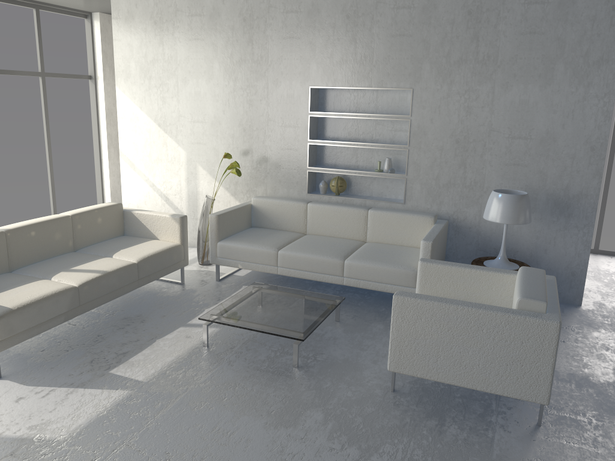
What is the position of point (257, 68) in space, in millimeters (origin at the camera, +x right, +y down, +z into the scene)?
(-466, -1504, 4950)

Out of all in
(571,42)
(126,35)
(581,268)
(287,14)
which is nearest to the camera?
(571,42)

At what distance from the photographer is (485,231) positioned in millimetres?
4475

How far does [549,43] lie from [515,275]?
1.97 m

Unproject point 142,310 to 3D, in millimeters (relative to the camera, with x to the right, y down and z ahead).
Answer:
(-1231, 596, 3962)

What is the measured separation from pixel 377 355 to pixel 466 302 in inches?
35.2

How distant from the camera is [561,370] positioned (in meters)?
3.25

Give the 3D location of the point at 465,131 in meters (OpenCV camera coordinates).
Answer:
(1.29, -0.82, 4.37)

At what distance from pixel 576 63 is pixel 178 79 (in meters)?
3.55

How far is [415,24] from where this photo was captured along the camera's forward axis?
4.34 meters

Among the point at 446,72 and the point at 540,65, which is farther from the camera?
the point at 446,72

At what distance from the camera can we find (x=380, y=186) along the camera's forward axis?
496 cm

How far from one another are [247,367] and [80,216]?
76.7 inches

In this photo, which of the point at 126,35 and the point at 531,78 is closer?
the point at 531,78

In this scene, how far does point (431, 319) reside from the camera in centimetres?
270

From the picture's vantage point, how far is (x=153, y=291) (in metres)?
4.36

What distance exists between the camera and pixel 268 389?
9.67ft

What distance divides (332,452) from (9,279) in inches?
93.5

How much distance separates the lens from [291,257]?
4273 mm

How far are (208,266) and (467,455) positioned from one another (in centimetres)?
315

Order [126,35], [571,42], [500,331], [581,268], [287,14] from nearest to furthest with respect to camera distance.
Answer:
[500,331] < [571,42] < [581,268] < [287,14] < [126,35]

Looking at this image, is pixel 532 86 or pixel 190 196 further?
pixel 190 196

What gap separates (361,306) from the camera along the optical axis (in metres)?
4.17
